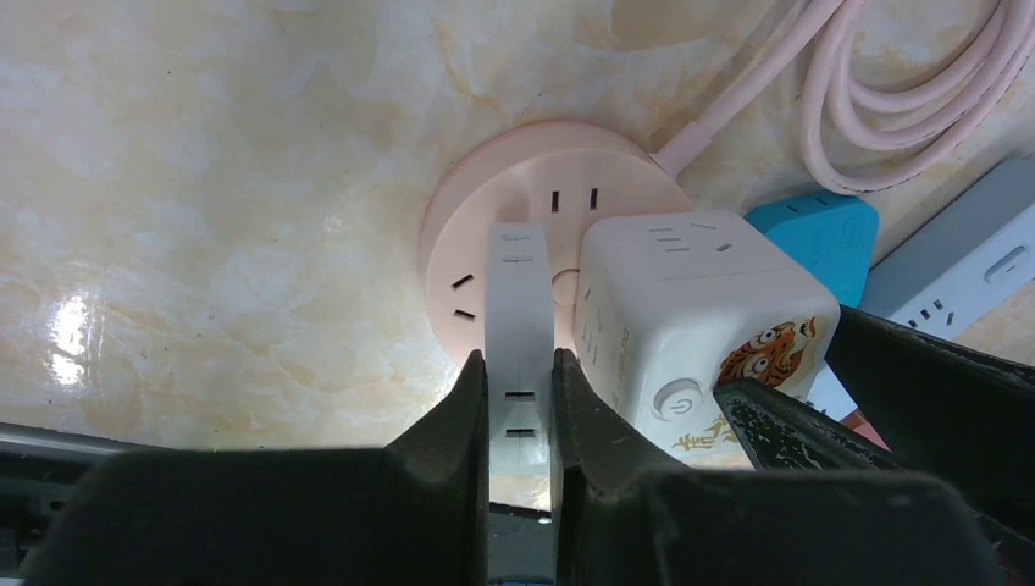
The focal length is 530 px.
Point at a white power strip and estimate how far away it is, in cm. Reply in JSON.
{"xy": [961, 265], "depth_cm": 22.2}
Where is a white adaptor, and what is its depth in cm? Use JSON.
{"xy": [702, 311], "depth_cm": 12.9}
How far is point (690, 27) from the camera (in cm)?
17.3
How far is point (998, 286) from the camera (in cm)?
23.2
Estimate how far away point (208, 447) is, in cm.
23.2
